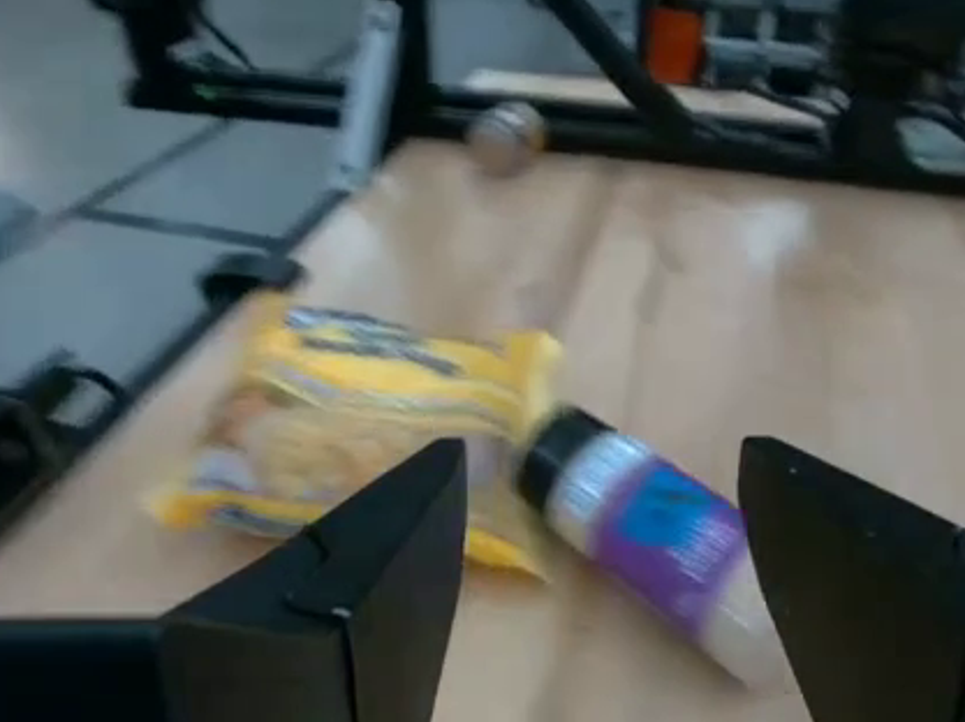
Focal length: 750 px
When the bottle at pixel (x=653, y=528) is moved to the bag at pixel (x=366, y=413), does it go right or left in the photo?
left
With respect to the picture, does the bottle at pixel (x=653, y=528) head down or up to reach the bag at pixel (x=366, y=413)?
up
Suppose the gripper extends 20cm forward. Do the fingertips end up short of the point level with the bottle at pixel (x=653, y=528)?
No
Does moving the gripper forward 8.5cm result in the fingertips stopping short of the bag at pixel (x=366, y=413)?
Yes
